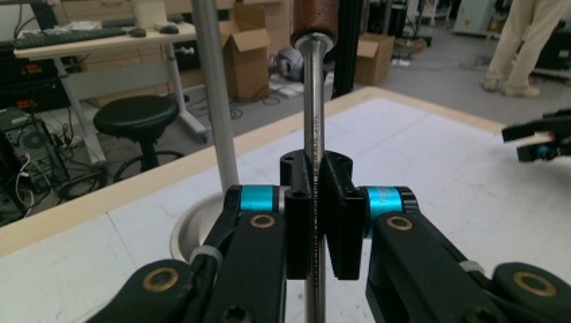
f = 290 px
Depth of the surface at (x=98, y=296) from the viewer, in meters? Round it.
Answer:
0.27
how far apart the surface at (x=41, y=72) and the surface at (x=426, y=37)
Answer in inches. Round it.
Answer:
189
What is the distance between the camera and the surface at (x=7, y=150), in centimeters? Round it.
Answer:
127
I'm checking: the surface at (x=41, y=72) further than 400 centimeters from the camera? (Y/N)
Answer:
N
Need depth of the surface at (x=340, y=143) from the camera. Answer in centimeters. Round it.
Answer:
52
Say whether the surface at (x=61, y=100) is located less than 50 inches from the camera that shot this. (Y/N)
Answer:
N
